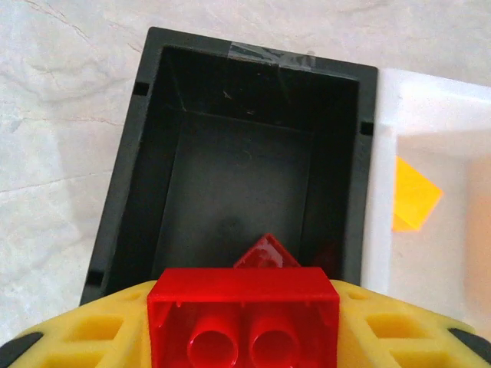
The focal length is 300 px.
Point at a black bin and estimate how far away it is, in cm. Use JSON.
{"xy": [246, 143], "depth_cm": 22.1}
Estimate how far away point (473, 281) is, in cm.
20.7
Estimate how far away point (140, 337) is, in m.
0.066
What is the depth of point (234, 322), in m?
0.073
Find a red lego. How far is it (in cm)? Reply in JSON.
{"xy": [266, 317], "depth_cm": 7.2}
